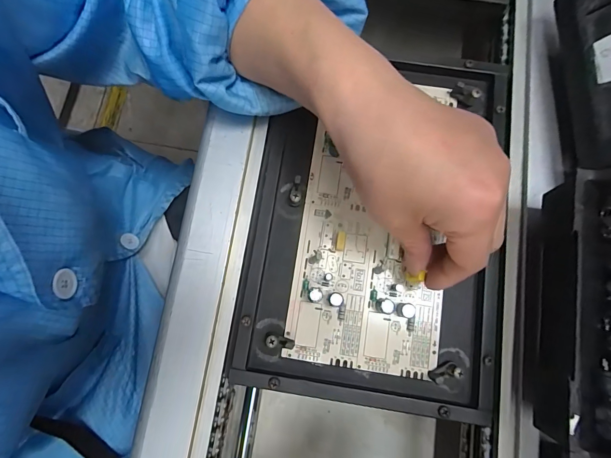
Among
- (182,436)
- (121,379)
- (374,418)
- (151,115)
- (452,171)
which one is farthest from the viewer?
(151,115)

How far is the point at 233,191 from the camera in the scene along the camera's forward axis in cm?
25.4

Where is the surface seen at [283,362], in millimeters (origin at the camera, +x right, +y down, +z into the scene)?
(-15, 90, 234)

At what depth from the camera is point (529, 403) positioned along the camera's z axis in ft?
0.725

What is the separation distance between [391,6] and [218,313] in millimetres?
284

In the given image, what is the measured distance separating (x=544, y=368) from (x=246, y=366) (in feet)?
0.625

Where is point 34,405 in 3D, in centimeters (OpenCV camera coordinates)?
(-16.9, 11.0, 21.7)

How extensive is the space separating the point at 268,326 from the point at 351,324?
5.7 centimetres

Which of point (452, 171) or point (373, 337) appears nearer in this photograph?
point (452, 171)

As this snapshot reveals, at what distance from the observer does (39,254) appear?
0.213 meters

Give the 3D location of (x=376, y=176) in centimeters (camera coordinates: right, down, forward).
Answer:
(3.4, -2.5, 16.6)

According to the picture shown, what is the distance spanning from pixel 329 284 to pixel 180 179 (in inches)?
12.34

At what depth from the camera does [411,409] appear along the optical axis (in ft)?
0.723

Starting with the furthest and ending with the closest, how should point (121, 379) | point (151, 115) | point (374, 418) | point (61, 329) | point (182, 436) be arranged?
1. point (151, 115)
2. point (121, 379)
3. point (374, 418)
4. point (61, 329)
5. point (182, 436)

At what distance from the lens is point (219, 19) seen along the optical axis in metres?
0.190

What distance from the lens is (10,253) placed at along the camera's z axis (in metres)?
0.174

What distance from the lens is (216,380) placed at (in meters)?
0.231

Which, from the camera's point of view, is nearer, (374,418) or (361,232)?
(361,232)

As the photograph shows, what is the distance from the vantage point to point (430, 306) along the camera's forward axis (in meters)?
0.240

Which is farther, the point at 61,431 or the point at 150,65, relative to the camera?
the point at 61,431

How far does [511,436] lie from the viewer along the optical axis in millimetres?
223

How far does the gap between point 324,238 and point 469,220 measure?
11.3cm
